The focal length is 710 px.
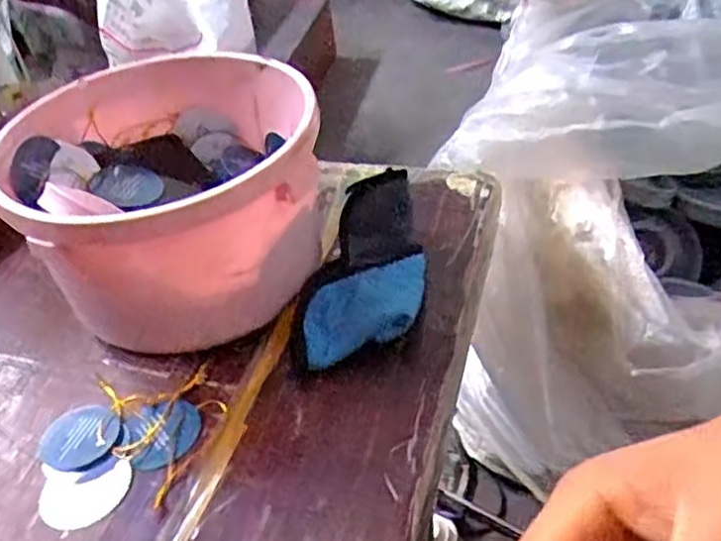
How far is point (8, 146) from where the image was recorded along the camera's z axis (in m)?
0.475

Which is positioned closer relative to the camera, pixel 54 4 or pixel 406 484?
pixel 406 484

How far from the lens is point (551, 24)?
0.842 meters

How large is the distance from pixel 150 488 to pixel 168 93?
321 mm

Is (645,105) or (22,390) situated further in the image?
(645,105)

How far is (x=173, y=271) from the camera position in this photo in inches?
17.27

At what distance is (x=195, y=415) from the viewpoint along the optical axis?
460 mm

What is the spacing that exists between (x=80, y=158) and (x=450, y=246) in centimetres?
28.9

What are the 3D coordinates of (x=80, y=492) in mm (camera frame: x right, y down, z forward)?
(-167, 133, 425)

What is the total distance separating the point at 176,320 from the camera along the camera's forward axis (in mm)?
471

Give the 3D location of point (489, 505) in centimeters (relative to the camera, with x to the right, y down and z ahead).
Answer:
(21.6, 39.4, 118.3)

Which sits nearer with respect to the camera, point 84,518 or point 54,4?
point 84,518

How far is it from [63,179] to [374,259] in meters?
0.234

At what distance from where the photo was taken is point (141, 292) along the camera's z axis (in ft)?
1.478

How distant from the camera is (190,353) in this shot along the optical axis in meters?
0.495

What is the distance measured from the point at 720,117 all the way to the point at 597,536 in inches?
19.94

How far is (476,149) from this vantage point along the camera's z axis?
0.654 metres

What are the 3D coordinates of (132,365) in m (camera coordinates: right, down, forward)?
(-0.161, 0.067, 0.499)

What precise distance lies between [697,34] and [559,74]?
11.6 centimetres

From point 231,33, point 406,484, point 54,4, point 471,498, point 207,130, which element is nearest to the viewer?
point 406,484

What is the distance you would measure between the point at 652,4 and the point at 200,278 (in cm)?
74.2

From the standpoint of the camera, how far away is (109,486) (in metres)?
0.425

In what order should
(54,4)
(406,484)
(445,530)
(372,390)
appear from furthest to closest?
(54,4) → (445,530) → (372,390) → (406,484)
